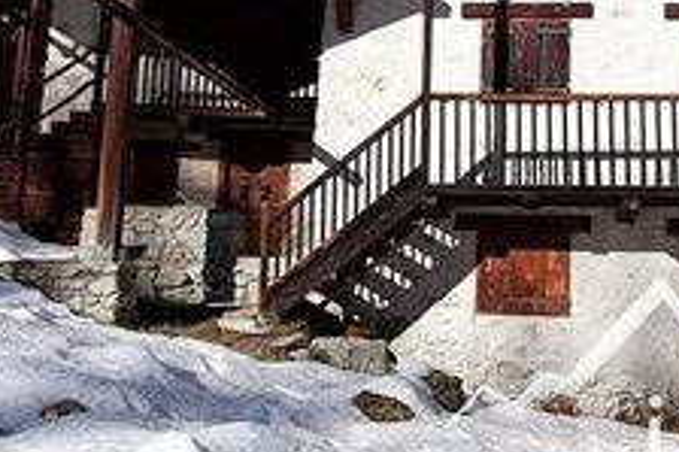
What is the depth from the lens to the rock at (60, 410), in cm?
749.2
